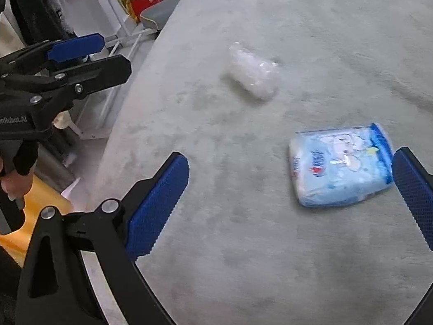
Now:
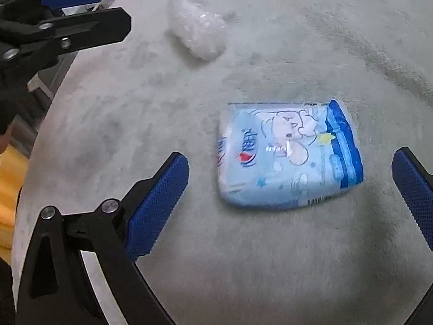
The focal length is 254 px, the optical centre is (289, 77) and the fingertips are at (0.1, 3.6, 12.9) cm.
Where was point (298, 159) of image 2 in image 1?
[355, 167]
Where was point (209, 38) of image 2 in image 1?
[268, 82]
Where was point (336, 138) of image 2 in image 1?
[379, 150]
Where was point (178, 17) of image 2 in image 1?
[238, 65]
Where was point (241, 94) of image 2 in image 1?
[301, 125]
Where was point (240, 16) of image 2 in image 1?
[285, 61]
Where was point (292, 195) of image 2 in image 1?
[353, 193]
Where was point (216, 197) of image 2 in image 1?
[294, 203]
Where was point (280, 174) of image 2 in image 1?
[343, 179]
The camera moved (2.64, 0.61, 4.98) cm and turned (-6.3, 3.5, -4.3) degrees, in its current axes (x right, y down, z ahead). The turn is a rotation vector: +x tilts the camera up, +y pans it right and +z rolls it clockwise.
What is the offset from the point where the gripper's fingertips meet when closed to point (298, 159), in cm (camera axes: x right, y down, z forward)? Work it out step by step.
In image 1: (355, 167)
Lens distortion: too large to triangulate
Depth by eye ≈ 11.9 cm
Right of the camera ≈ 0.4 cm
Down from the camera ≈ 4.0 cm
From the fingertips = (right, down, depth) - fingertips = (0.4, 4.0, 11.9) - (0.1, 3.6, 12.9) = (0.3, 0.4, -1.0) cm
Between the fingers? yes
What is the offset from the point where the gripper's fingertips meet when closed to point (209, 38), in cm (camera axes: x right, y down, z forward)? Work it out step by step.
In image 1: (268, 82)
Lens distortion: too large to triangulate
Depth by eye ≈ 17.5 cm
Right of the camera ≈ -5.8 cm
Down from the camera ≈ -2.9 cm
From the fingertips = (right, down, depth) - fingertips = (-5.8, -2.9, 17.5) - (0.1, 3.6, 12.9) = (-5.9, -6.5, 4.6) cm
Between the fingers? no
